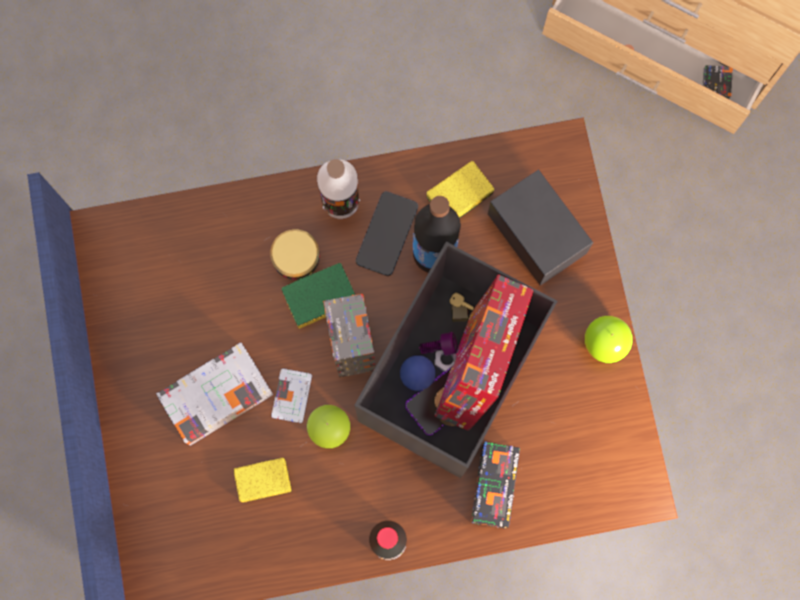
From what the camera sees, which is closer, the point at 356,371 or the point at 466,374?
the point at 466,374

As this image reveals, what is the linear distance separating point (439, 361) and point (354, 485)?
0.842 ft

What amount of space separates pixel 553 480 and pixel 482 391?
0.333 metres

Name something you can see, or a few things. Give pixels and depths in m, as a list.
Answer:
- box (539, 227): 2.163 m
- bolt (441, 345): 2.141 m

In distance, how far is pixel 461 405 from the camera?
6.449 feet

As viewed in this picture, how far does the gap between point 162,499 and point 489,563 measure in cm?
110.6

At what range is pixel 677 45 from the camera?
3.278 m

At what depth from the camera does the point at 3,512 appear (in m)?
3.036

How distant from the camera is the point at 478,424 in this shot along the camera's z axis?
7.117 ft

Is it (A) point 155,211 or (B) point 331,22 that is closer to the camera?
(A) point 155,211

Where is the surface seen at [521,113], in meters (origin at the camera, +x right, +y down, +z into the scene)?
(0.313, -0.481, 3.254)

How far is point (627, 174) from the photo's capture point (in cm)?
322.0

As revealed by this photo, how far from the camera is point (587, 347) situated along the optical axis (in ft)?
7.086

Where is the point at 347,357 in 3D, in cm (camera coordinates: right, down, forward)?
(-8.4, 9.2, 201.2)

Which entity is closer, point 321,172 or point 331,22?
point 321,172

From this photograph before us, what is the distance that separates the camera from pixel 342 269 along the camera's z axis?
7.215 feet

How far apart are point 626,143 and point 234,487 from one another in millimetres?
1566

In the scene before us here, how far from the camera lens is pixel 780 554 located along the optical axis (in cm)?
302.0
